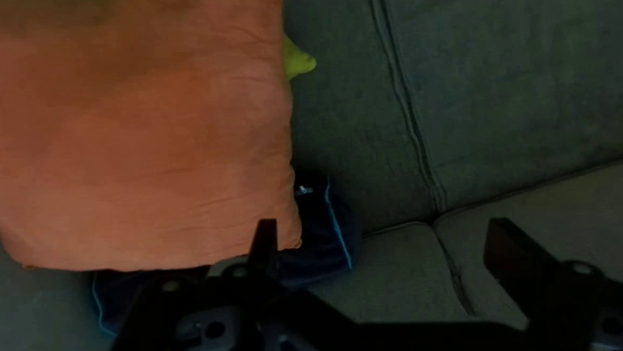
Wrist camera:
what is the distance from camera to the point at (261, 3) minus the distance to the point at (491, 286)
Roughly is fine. I'd say -23 centimetres.
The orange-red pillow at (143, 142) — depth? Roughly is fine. Estimated at 38 centimetres.
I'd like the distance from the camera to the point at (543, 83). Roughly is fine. It's about 59 centimetres away.
